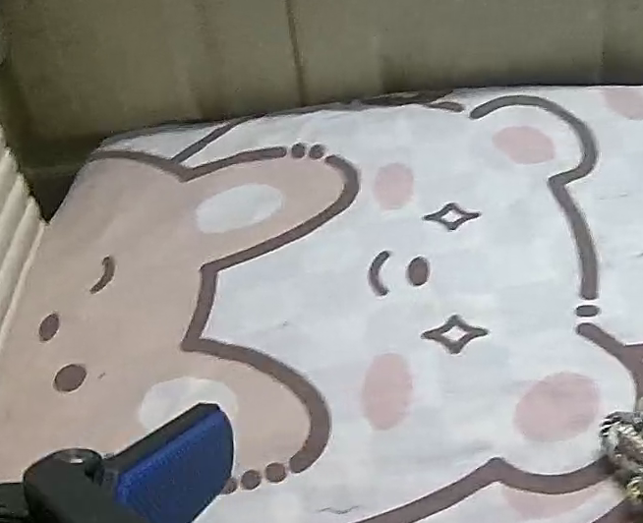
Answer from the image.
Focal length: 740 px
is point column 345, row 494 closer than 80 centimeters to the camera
yep
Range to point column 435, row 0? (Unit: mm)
Approximately 545 millimeters.
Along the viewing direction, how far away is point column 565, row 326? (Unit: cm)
I'd say 41.4 centimeters.
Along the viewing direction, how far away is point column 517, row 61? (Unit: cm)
The depth is 58.0 centimeters.
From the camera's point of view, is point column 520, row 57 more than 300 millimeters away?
yep
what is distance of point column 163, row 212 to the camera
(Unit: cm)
Close to 54.3 centimeters.
